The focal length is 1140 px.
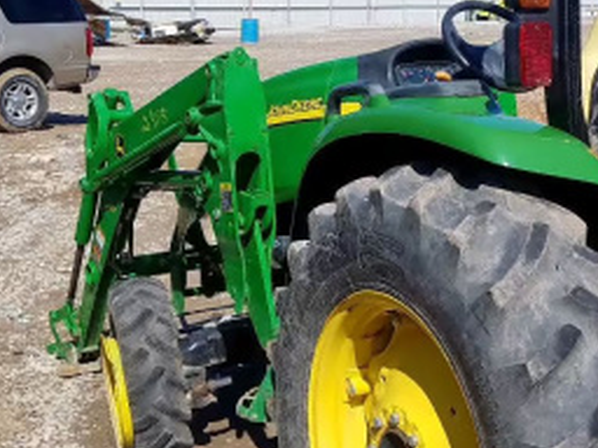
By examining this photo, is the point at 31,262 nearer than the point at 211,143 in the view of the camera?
No

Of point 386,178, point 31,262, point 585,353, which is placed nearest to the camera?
point 585,353

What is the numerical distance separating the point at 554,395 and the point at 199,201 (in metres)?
2.35

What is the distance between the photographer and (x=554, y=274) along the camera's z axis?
236 cm

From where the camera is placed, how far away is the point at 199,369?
4.28 m

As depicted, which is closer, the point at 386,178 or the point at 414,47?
the point at 386,178

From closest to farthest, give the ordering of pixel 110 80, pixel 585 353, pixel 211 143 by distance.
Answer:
1. pixel 585 353
2. pixel 211 143
3. pixel 110 80

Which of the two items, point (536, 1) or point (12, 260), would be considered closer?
point (536, 1)

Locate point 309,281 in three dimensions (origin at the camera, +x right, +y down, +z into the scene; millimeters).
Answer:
(31, 152, 3085)

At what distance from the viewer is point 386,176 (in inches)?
111

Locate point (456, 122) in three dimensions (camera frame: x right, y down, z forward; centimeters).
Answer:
(37, -24, 270)

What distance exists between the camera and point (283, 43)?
32241 mm

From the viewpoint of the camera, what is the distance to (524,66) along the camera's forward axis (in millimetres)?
2643

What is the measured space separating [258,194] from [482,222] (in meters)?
1.64

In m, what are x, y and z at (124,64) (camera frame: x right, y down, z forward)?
(-3.57, -3.34, 24.40)

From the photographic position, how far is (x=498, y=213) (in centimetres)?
248

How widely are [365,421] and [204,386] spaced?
1.22 m

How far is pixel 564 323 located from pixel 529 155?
0.42 meters

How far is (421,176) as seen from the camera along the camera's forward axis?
277 centimetres

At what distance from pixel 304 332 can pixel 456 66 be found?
1534mm

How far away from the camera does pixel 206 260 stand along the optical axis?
5.01 metres

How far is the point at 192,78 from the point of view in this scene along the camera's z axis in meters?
4.06

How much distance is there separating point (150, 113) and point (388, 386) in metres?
1.86
